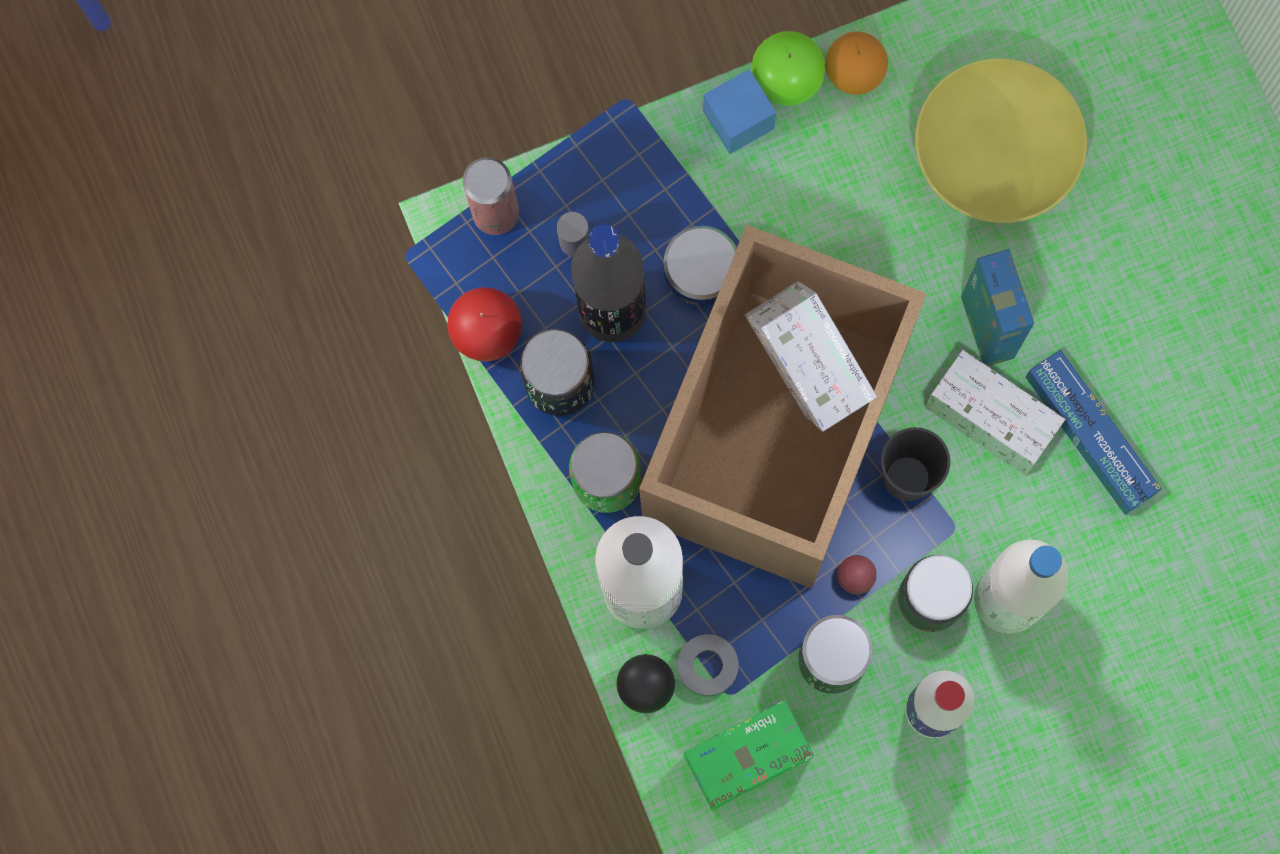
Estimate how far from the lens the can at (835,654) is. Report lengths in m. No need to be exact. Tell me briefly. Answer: About 2.7 m.
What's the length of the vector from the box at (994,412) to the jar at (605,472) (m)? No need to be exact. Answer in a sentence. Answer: It's about 0.4 m.
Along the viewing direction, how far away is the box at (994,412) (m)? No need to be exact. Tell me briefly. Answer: Approximately 2.8 m.
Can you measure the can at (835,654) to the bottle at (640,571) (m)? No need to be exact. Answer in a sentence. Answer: They're about 0.3 m apart.
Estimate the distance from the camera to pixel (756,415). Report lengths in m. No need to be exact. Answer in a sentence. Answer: Its depth is about 2.8 m.
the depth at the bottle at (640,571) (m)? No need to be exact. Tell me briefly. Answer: 2.5 m, roughly.
